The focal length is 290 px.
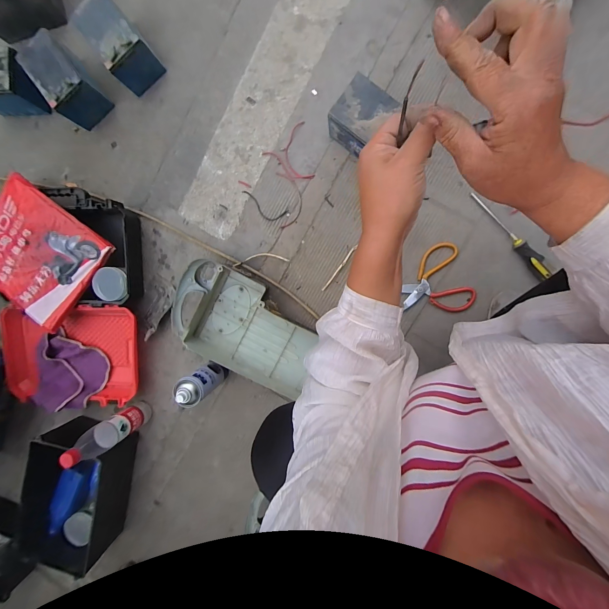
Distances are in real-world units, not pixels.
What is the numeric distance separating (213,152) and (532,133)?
0.689 m

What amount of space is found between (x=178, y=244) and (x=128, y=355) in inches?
12.69

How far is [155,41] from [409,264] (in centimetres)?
82.8

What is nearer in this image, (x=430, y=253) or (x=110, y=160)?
(x=430, y=253)

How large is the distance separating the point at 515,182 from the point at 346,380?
23.9 centimetres

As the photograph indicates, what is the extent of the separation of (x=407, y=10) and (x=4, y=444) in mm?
1549

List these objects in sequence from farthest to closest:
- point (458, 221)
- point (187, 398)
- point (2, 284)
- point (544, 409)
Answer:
point (2, 284) > point (458, 221) > point (187, 398) > point (544, 409)

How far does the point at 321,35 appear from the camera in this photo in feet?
2.210

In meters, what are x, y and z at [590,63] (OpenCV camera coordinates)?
(0.596, -0.504, 0.608)

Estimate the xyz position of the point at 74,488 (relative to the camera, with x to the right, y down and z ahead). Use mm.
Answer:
(-639, 511, 810)

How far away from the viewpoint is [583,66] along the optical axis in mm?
610

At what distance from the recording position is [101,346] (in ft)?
2.524

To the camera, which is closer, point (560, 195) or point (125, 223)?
point (560, 195)

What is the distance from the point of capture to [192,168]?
0.738 metres

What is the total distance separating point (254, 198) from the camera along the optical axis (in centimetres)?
71.8

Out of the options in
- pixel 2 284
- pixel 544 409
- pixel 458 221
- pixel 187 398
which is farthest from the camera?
pixel 2 284

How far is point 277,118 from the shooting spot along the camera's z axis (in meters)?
0.695

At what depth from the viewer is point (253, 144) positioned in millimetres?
707

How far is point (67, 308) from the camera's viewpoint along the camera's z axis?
71.7 centimetres

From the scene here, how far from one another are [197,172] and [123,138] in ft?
0.761

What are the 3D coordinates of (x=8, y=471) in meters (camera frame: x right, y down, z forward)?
(-0.926, 0.524, 0.912)

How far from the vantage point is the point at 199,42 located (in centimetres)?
70.9

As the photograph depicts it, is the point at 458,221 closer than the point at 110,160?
Yes
